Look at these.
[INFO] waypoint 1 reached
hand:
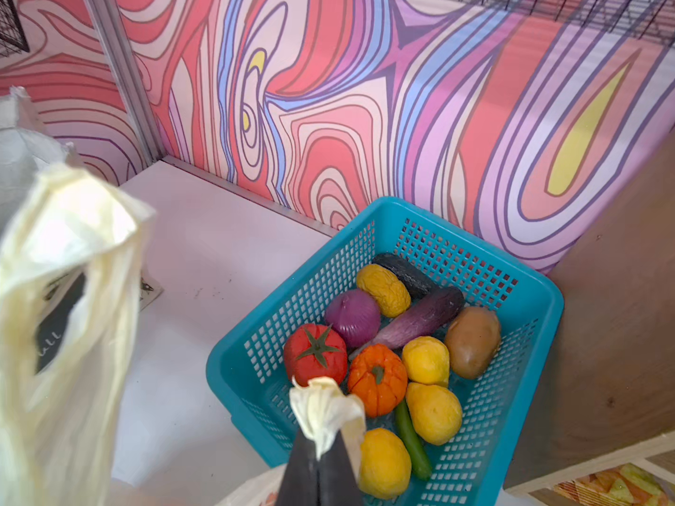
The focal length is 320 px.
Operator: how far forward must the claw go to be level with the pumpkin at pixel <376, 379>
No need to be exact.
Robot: about 19 centimeters
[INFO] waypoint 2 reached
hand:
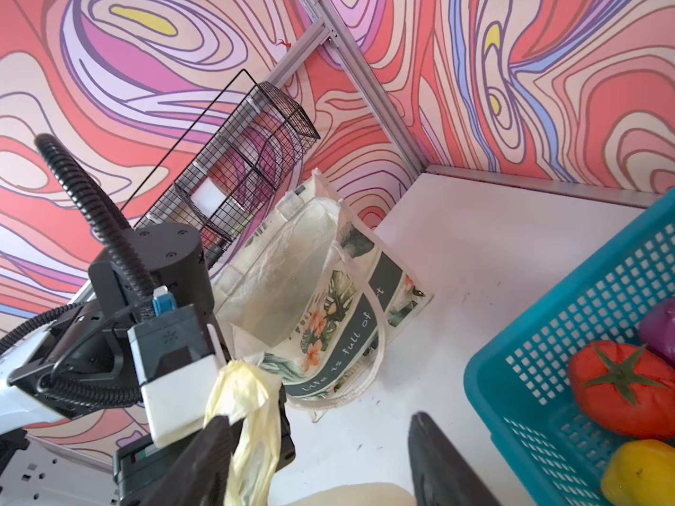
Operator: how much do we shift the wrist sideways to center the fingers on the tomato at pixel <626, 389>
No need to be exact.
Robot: right: 26 centimeters
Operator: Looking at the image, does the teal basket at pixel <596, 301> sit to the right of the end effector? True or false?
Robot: true
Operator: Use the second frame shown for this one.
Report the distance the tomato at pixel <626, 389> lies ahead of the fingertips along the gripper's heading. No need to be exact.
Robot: about 12 centimeters
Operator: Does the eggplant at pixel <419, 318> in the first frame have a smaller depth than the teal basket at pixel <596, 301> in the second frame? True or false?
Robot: false
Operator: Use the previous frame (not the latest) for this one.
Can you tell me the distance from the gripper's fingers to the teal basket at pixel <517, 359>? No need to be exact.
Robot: about 34 centimeters
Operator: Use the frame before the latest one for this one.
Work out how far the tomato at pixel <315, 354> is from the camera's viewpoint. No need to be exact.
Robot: about 37 centimeters
